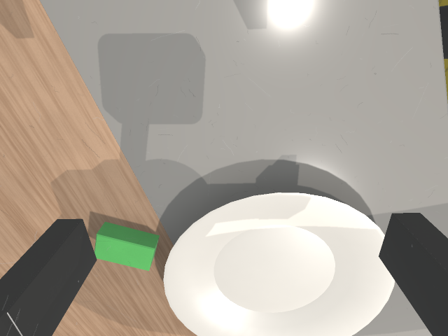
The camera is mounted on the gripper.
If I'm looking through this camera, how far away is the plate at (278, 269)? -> The camera is 229 mm from the plate.
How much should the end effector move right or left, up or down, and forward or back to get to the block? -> The fingertips need to go 83 mm to the left, 81 mm down and 80 mm forward.
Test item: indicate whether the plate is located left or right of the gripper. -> Hmm, right.
